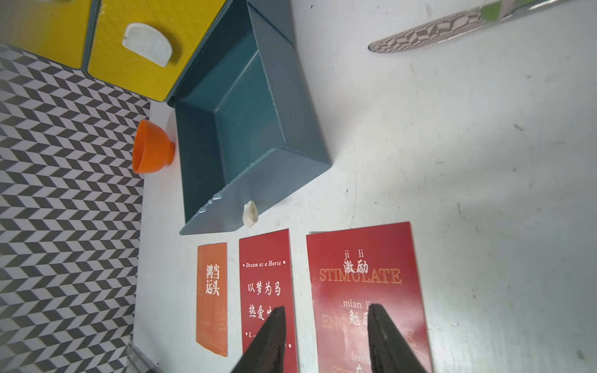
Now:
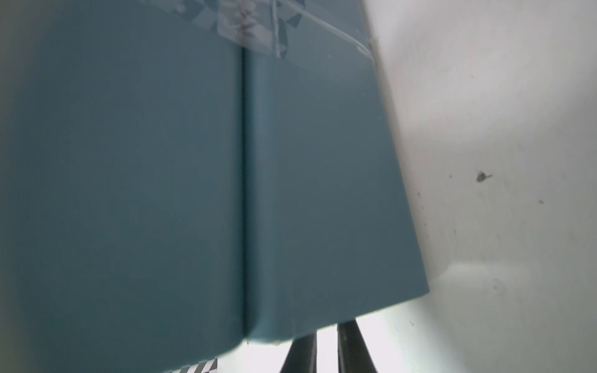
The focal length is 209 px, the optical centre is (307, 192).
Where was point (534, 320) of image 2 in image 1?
[312, 35]
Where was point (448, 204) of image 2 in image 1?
[297, 13]
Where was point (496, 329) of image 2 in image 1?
[304, 45]
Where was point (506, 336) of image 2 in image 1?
[306, 45]
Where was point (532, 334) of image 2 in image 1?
[311, 39]
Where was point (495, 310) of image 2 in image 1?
[305, 39]
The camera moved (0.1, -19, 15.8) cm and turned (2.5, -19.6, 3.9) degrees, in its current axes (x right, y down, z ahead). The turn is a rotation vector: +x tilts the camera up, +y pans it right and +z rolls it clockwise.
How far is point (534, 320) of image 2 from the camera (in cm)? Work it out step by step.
In image 1: (312, 35)
Lens distortion: small, but non-square pixels can throw off triangulation
Estimated depth ≈ 6.4 cm
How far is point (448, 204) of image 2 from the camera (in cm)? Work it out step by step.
In image 1: (297, 13)
Lens distortion: small, but non-square pixels can throw off triangulation
Estimated depth ≈ 8.5 cm
